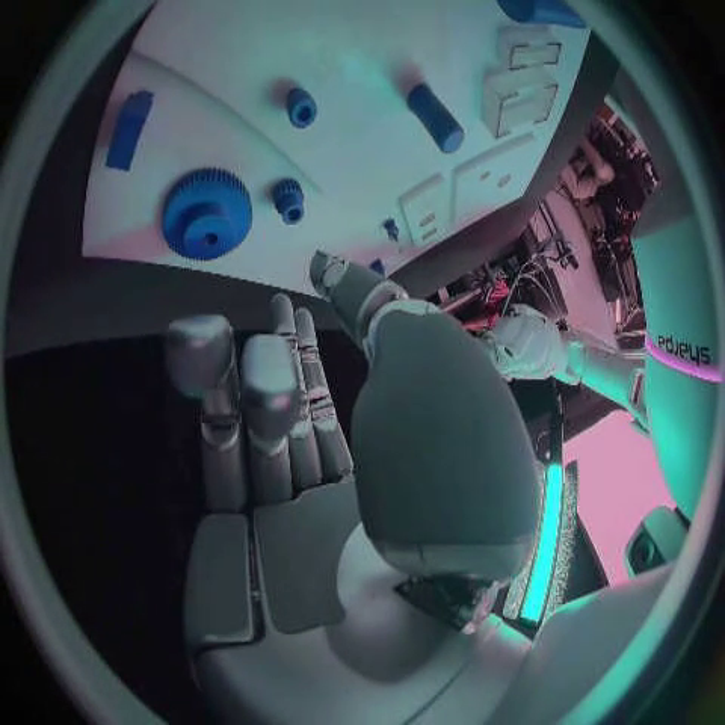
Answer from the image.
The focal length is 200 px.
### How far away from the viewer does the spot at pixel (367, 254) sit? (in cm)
About 26.3 cm

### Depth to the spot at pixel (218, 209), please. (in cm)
About 9.2 cm

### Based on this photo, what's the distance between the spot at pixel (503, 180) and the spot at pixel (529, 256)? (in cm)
About 46.4 cm

